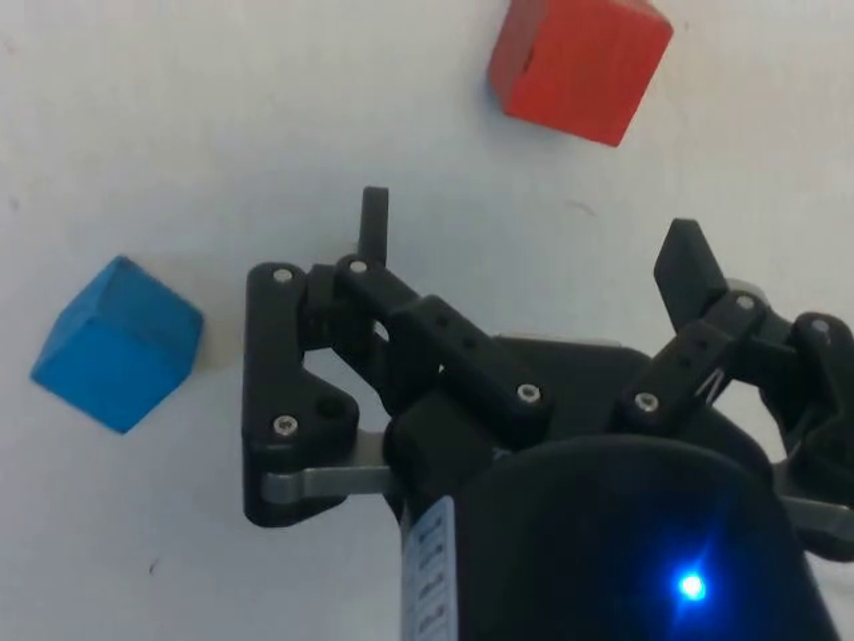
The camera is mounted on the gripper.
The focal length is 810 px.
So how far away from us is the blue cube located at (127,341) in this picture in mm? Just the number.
352
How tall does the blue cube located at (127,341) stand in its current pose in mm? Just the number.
52
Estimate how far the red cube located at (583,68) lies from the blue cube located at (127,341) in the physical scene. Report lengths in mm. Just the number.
218
